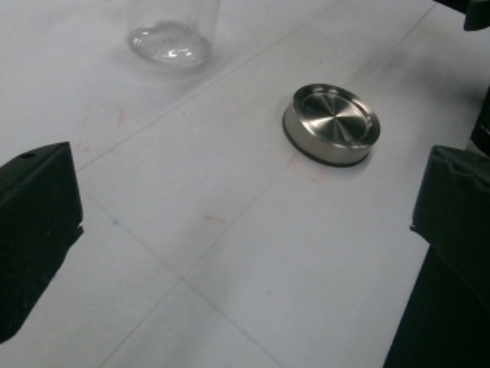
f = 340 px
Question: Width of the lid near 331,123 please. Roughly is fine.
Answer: Roughly 7 centimeters.

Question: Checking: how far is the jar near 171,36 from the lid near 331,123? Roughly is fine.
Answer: Roughly 15 centimeters.

